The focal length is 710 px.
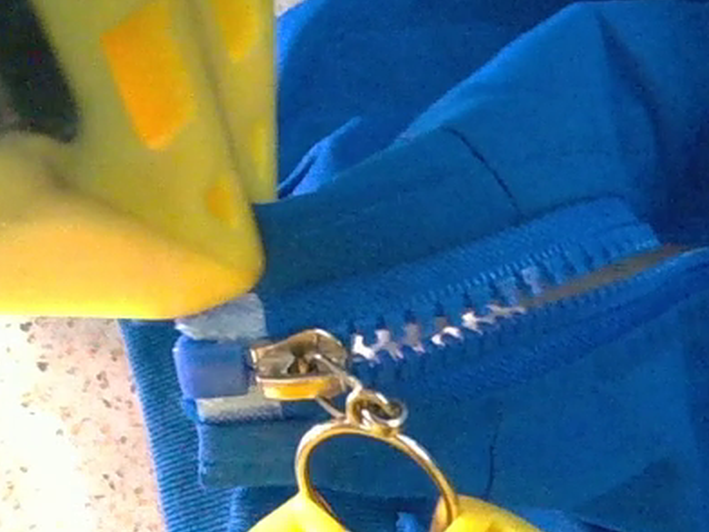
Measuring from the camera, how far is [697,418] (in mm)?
152

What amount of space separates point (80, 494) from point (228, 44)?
18.1 centimetres

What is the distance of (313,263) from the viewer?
8.2 centimetres

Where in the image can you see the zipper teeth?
[498,312]

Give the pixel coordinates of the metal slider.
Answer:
[295, 366]

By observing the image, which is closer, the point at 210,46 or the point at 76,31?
the point at 76,31

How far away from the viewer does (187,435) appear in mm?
209

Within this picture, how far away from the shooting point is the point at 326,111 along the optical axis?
0.717 feet

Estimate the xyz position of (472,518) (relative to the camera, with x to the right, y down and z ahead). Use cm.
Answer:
(1.4, 3.0, 8.2)

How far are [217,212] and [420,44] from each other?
0.594 ft

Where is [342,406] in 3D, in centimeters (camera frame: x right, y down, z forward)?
(-0.1, 1.7, 8.7)

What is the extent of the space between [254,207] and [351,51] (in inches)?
6.43

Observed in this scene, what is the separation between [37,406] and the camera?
229 mm

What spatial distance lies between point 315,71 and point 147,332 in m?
0.097

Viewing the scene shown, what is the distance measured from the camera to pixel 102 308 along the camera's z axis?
7.0 centimetres

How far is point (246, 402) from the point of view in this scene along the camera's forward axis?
90 mm

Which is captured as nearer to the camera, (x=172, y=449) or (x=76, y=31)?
(x=76, y=31)

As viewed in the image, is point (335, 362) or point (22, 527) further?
point (22, 527)

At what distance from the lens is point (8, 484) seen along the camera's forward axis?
0.219 meters
